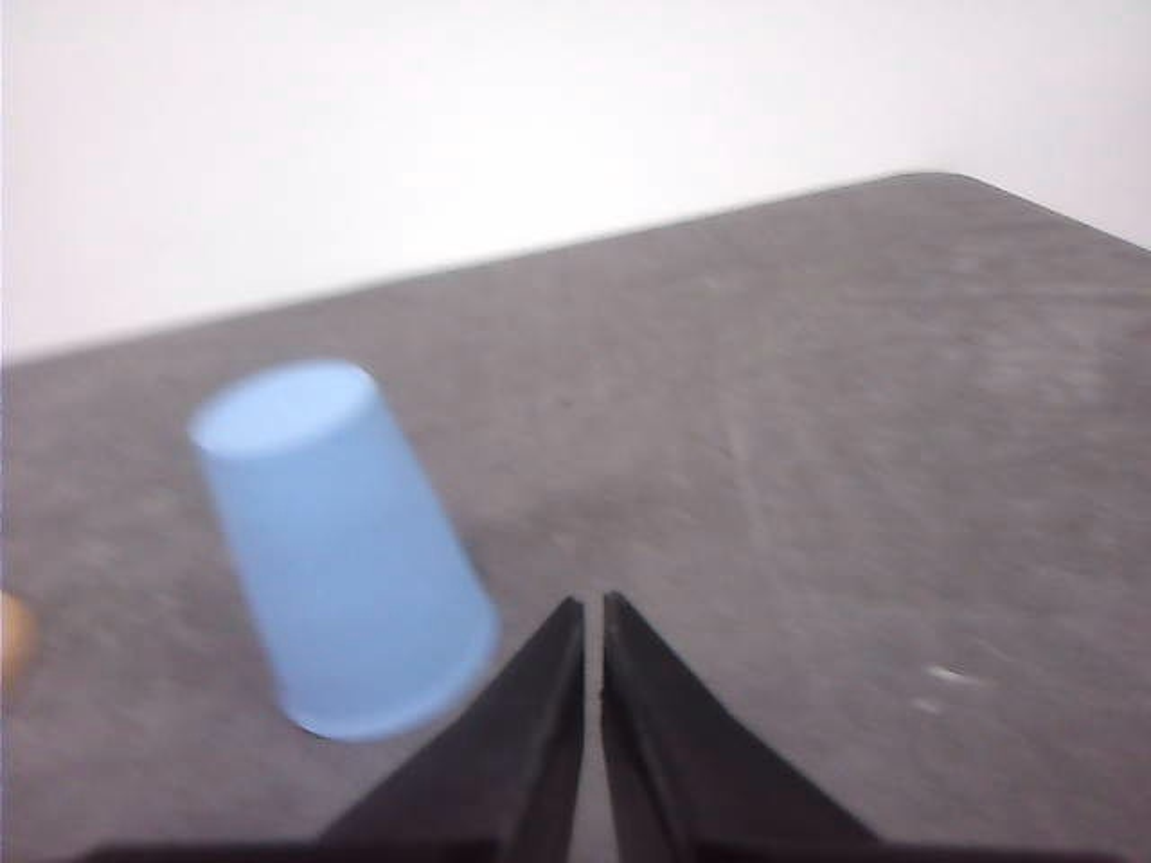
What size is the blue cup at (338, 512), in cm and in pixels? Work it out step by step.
True span ≈ 13.1 cm
Opposite edges: (289, 365), (409, 724)
Apparent span = √((409 - 289)² + (724 - 365)²) = 379 px
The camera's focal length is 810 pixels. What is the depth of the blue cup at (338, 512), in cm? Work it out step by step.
Distance = focal length × true span / apparent span = 810 × 13.1 / 379 = 28.0 cm
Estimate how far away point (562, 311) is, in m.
0.581
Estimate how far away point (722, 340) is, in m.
0.498
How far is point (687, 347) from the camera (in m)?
0.496
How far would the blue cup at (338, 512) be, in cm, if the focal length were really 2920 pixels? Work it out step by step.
Distance = focal length × true span / apparent span = 2920 × 13.1 / 379 = 100.9 cm
